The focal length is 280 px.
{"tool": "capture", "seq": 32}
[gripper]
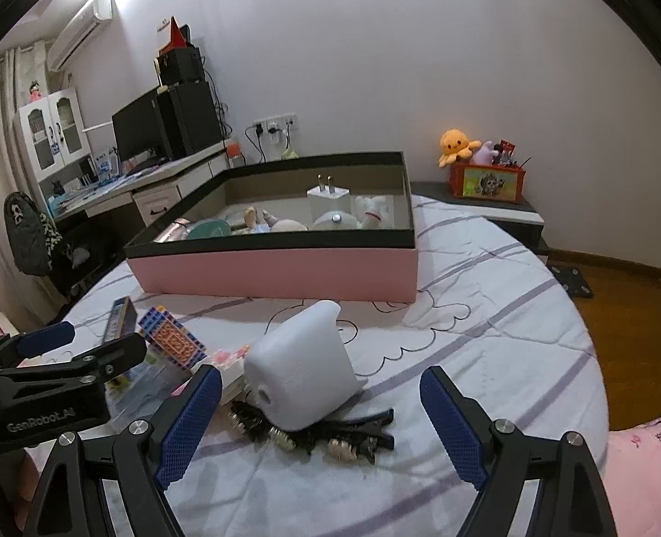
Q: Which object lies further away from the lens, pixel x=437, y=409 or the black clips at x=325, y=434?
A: black clips at x=325, y=434
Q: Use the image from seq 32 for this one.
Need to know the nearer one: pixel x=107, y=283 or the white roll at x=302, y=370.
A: white roll at x=302, y=370
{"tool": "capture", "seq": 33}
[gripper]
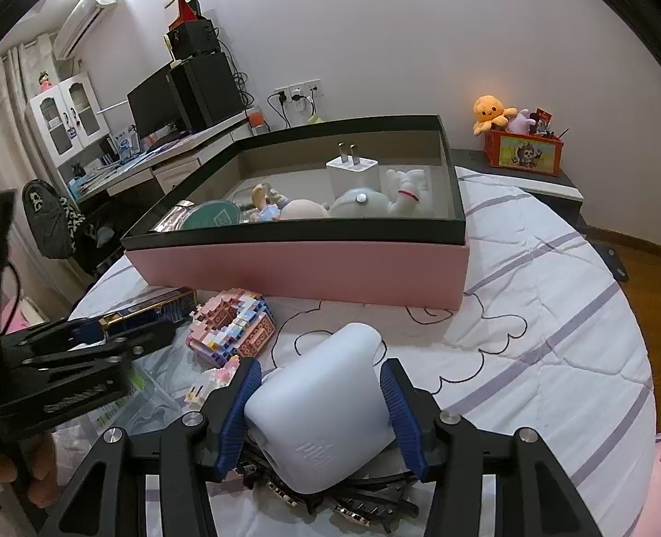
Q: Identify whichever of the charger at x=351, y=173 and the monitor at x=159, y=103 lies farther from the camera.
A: monitor
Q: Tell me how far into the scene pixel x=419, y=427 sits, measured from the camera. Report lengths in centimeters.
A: 6.6
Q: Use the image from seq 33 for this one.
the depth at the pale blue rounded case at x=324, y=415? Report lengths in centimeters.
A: 7.9
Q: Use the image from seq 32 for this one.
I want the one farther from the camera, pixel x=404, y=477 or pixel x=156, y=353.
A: pixel x=156, y=353
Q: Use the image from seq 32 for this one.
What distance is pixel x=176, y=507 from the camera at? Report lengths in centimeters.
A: 8.9
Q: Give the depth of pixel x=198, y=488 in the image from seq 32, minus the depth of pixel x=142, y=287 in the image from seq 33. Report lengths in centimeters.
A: -13.7
